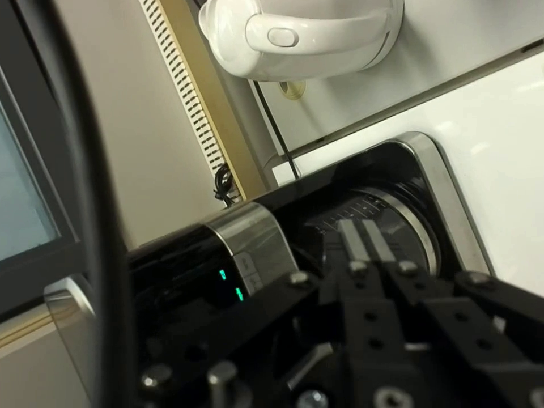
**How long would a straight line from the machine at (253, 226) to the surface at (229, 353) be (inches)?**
Estimated: 7.6 in.

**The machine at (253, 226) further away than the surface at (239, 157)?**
no

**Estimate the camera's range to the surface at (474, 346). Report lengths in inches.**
I'd estimate 3.4 in.

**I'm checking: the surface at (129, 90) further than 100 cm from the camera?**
no

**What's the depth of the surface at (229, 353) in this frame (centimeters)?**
Roughly 9.1 cm.

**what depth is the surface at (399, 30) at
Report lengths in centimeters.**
Roughly 56.3 cm from the viewpoint.

